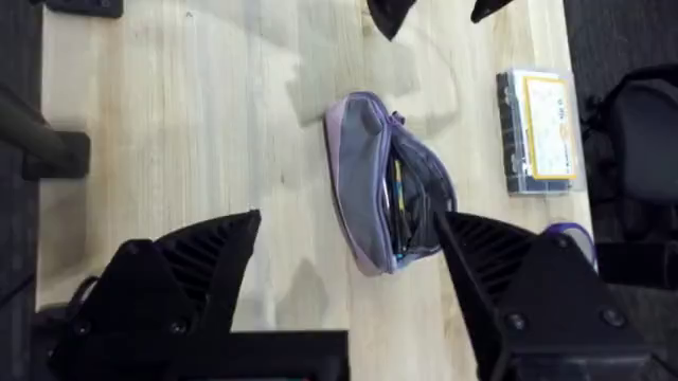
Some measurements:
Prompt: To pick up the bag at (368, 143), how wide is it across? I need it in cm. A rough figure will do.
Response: 13 cm

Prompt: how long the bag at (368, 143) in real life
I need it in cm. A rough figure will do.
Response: 21 cm

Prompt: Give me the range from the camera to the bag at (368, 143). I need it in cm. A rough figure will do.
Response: 43 cm

